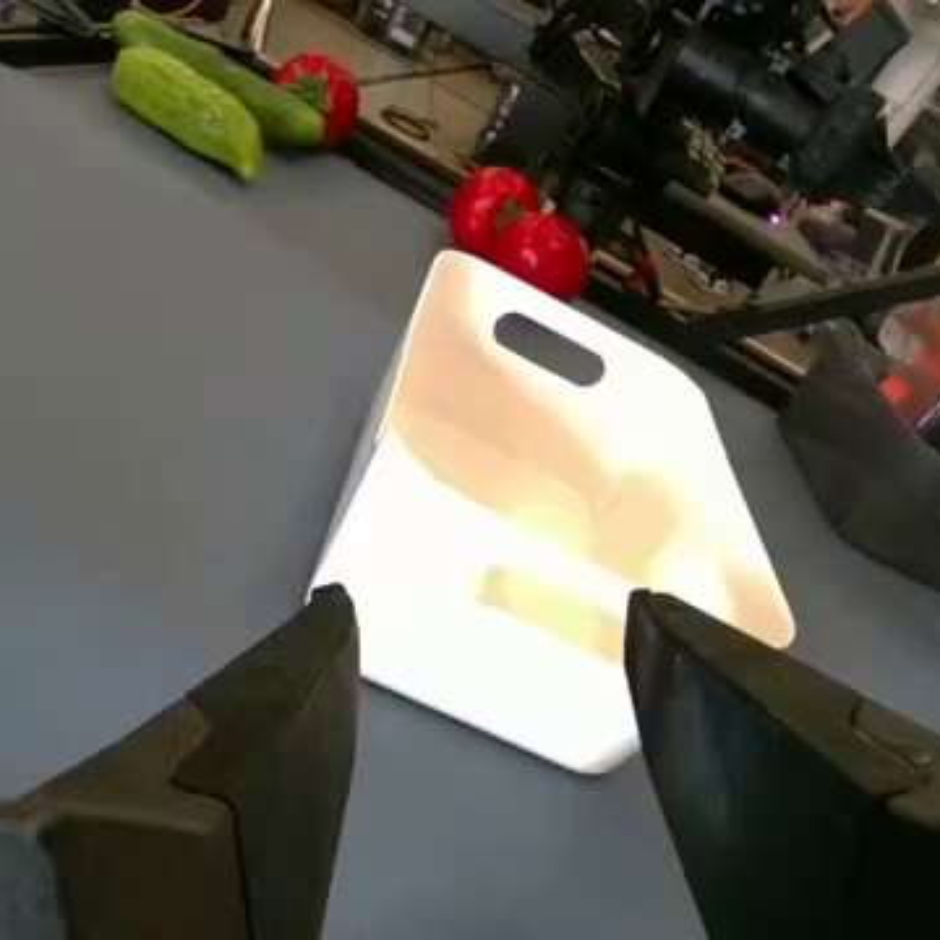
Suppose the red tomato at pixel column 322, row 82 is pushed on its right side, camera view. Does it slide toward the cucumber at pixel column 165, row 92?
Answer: Yes
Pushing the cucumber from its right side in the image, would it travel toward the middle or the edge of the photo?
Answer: The edge
